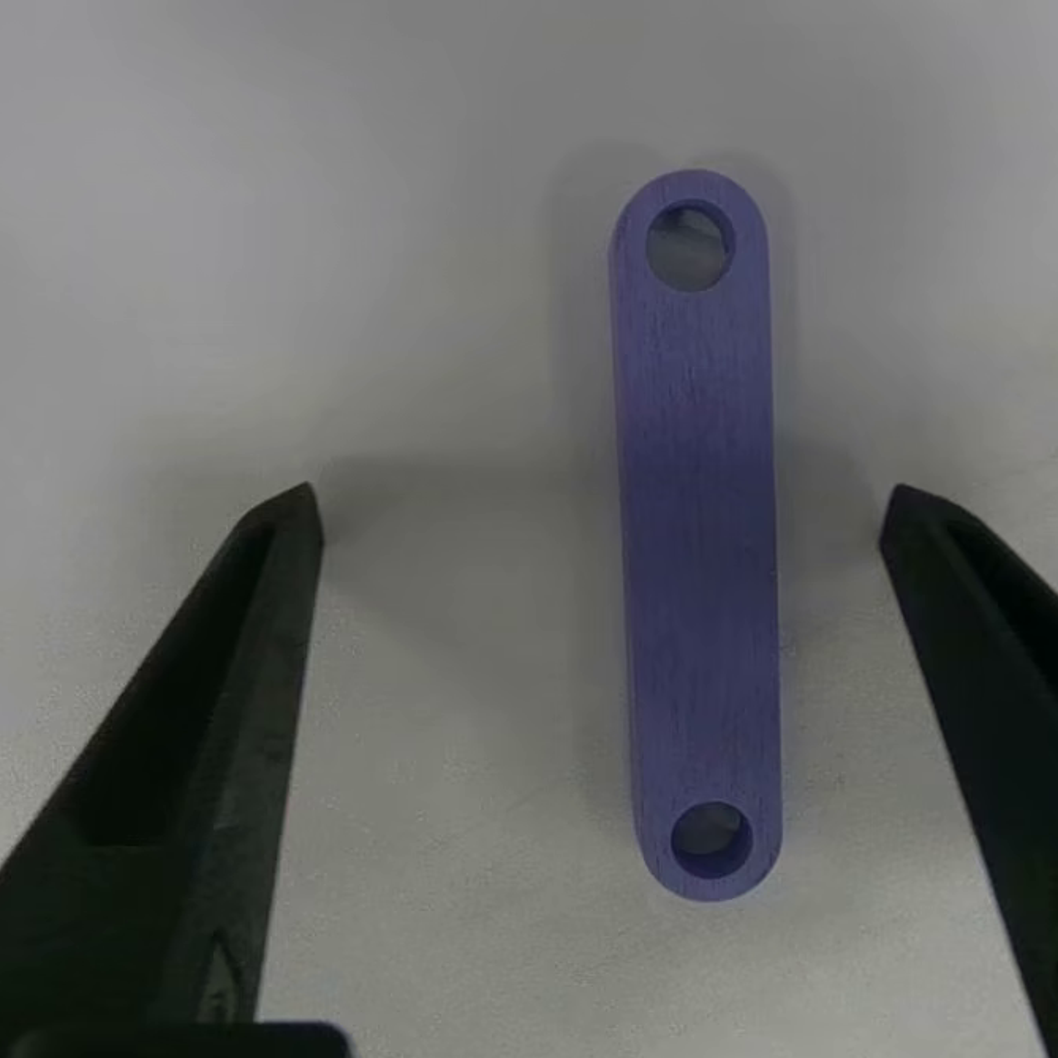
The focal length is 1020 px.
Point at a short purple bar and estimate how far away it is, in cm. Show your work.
Position in the image: (699, 540)
Edge pixels: (685, 171), (715, 901)
Size in pixels = √((715 − 685)² + (901 − 171)²) = 731 px
Real size ≈ 8.6 cm
Depth = focal length × real size ÷ size in pixels = 1020 × 8.6 ÷ 731 = 12.0 cm
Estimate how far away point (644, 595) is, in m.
0.120
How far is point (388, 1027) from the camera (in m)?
0.138
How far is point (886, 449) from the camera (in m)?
0.127
